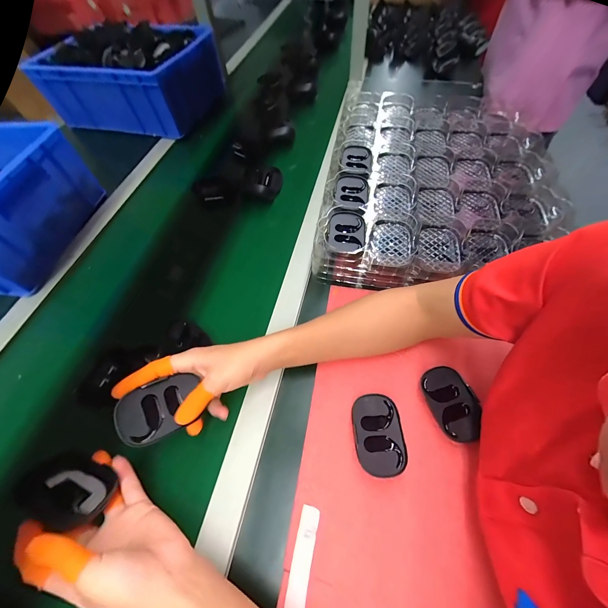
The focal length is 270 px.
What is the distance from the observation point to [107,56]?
638 mm

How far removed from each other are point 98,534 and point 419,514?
327 mm

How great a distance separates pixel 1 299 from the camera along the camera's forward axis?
1.569 feet

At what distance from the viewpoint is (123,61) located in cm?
63.9

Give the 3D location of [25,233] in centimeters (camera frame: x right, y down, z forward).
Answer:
(-48.6, -12.2, 47.5)

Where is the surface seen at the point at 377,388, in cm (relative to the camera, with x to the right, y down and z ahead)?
(9.8, 11.4, 36.7)

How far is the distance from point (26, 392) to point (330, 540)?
0.558 metres

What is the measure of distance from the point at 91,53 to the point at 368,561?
1.163 m

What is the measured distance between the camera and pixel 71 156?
535 millimetres

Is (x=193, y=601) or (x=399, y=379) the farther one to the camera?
(x=399, y=379)

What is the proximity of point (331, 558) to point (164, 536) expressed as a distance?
0.169 m

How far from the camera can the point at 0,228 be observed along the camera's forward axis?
43.4 cm

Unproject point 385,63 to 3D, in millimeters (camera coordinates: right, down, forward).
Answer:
(298, -880, 996)

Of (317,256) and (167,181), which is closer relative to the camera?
(317,256)

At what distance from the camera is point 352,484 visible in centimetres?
31.2

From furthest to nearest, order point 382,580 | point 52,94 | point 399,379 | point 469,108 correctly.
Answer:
point 52,94 → point 469,108 → point 399,379 → point 382,580

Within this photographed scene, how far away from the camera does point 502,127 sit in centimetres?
58.9

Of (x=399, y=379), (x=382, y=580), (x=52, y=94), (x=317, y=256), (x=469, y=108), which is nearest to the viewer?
(x=382, y=580)

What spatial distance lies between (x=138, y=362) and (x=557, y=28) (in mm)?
923

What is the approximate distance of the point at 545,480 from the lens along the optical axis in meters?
0.210

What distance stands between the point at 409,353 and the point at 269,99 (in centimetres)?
87.7

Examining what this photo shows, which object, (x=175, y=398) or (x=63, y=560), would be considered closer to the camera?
(x=63, y=560)

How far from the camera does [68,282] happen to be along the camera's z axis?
0.541 meters
